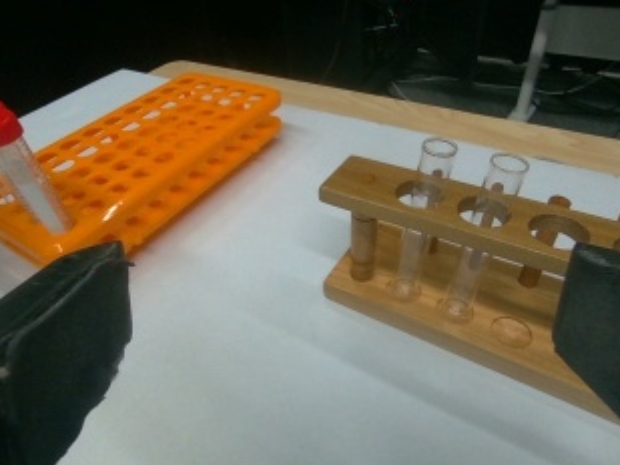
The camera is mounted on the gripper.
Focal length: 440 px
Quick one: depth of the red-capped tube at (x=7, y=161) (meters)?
0.223 m
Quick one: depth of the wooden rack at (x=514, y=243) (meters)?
0.178 m
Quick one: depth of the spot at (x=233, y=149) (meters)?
0.377 m
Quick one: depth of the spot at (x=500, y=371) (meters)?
0.225 m
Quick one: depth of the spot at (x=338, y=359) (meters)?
0.239 m
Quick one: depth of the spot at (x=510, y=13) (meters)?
1.876 m
